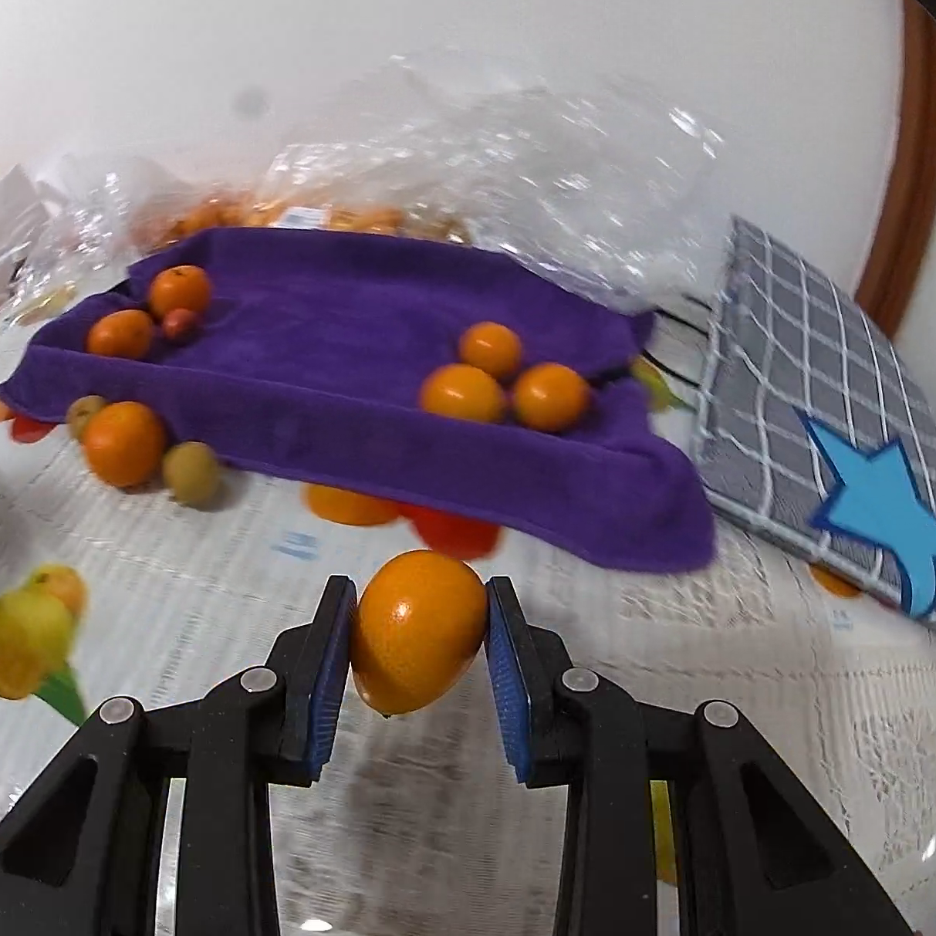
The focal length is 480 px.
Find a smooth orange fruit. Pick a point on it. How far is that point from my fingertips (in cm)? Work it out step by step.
Where the fingertips would meet: pixel (423, 600), depth ≈ 12.9 cm
Smooth orange fruit: pixel (420, 624), depth ≈ 9.9 cm
Forward = object depth - fingertip depth = 9.9 - 12.9 = -3.0 cm
Right of the fingertips ≈ -0.1 cm
Down from the fingertips ≈ -0.3 cm
Total distance = √(forward² + right² + down²) = √((-3.0)² + (-0.1)² + (-0.3)²) = 3.0 cm
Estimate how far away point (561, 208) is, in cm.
31.7
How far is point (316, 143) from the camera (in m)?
0.39
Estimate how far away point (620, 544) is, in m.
0.17
